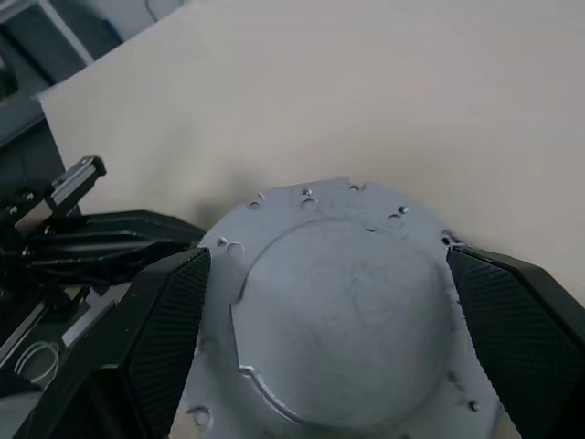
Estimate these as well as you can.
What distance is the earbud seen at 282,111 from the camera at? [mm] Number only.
No earbud in this image
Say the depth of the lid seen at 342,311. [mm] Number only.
91
